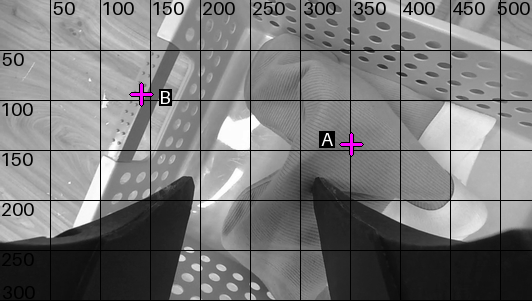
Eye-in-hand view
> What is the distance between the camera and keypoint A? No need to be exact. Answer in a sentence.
I'd say 14cm.
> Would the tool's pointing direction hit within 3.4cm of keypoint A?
No.
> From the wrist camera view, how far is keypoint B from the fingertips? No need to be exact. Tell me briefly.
Close to 9cm.
